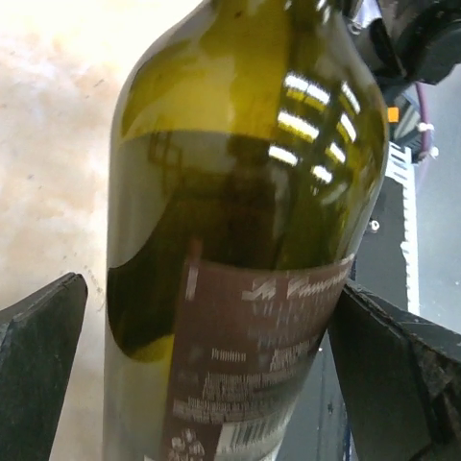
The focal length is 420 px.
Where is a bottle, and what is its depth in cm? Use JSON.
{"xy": [251, 133], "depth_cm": 8.6}
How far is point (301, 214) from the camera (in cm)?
9.1
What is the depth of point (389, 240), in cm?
34.5
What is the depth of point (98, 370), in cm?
22.7
